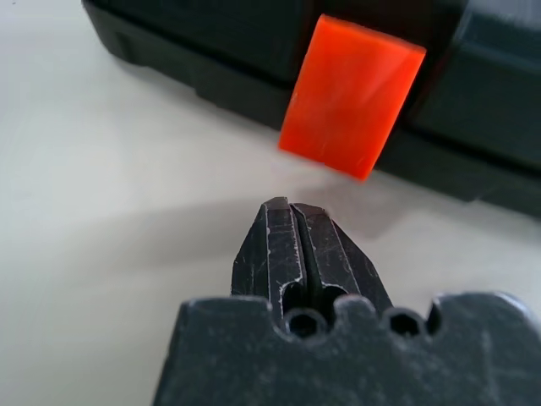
the spot at (313, 152) z-depth ... 9.5 centimetres
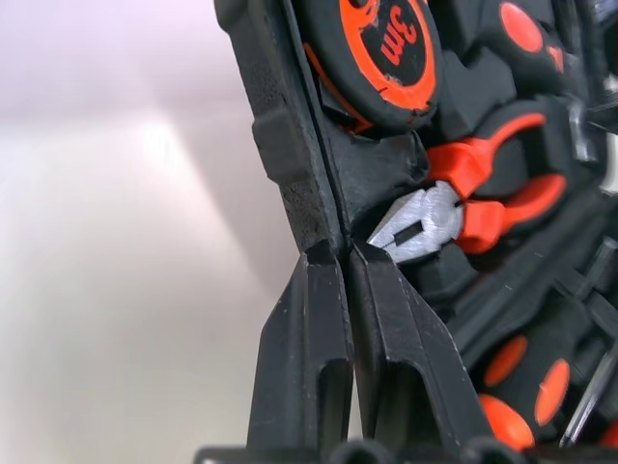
the spot at (477, 330) z-depth ... 12.1 centimetres
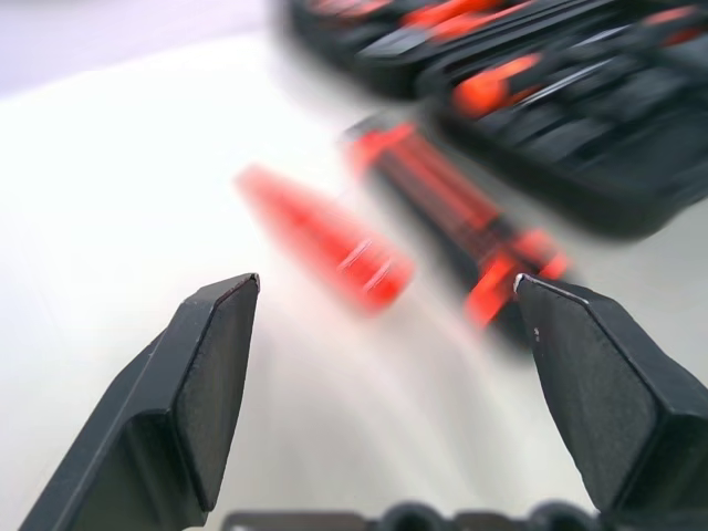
the spot at (201, 488) z-depth ... 6.5 centimetres
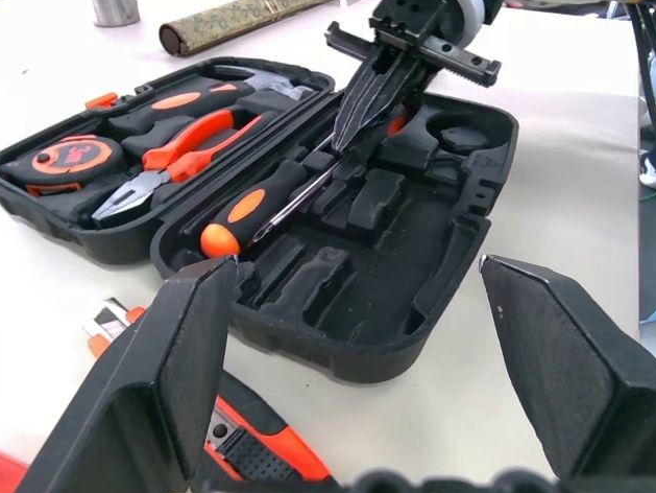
the spot at (451, 415) z-depth ... 15.8 centimetres
